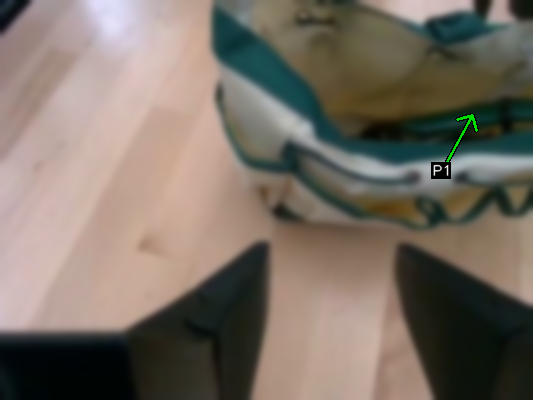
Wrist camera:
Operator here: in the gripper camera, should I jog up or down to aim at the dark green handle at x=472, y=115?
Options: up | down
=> up
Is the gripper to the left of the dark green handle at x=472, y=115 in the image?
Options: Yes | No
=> Yes
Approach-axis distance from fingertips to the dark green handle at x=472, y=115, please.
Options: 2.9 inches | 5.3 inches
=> 5.3 inches
